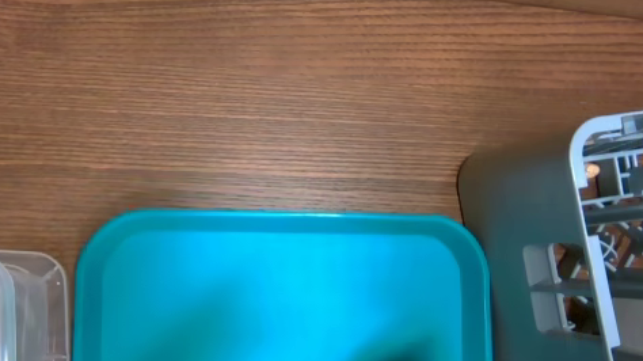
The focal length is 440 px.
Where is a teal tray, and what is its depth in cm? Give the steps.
Position in the image: (257, 314)
Endpoints: (75, 346), (490, 346)
Span in pixels = 490 - 75 = 415 px
Actual span ≈ 29.9 cm
Depth = focal length × actual span / span in pixels = 440 × 29.9 / 415 = 31.7 cm
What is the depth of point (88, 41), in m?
0.318
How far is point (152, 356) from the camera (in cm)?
30.7
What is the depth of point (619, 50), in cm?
39.2
